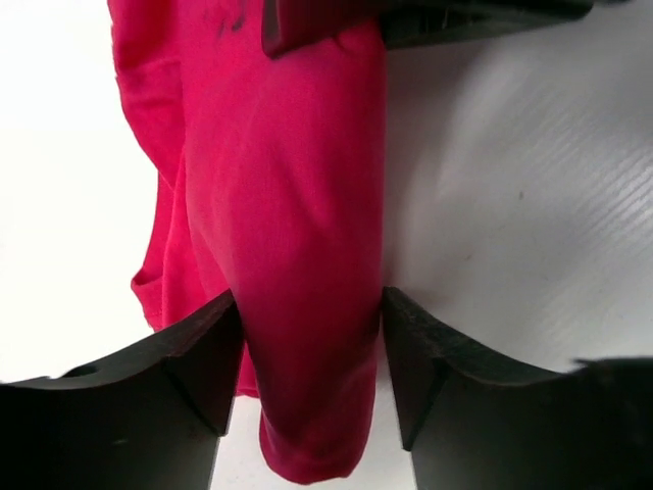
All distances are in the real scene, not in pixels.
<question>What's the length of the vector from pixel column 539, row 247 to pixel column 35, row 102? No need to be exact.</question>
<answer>285 millimetres</answer>
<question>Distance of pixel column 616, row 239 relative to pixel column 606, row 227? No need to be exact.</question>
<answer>5 millimetres</answer>
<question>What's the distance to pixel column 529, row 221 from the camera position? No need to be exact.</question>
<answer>146 millimetres</answer>
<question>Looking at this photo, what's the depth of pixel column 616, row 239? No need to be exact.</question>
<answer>137 millimetres</answer>
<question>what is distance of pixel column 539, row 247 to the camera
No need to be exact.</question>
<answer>147 millimetres</answer>
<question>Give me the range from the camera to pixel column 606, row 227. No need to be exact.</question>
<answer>137 millimetres</answer>
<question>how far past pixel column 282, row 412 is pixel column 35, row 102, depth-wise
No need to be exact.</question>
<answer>112 millimetres</answer>
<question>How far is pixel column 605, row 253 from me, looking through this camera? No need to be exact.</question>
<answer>139 millimetres</answer>
